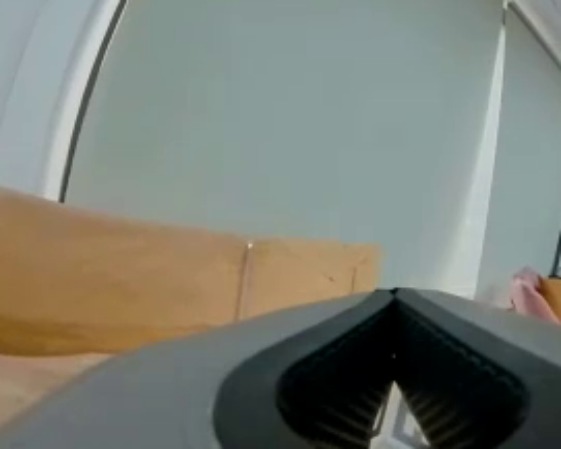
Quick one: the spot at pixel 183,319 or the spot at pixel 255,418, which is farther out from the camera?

the spot at pixel 183,319

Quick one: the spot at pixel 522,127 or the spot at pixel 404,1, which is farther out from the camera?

the spot at pixel 522,127

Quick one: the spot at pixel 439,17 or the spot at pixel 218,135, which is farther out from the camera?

the spot at pixel 439,17

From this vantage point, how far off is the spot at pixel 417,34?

approx. 43.7 inches

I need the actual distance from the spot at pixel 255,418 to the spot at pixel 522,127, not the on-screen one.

approx. 90.6 inches

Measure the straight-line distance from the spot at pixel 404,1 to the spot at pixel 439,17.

approx. 10.0 inches

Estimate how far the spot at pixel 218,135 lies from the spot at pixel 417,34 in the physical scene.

approx. 38.3 inches

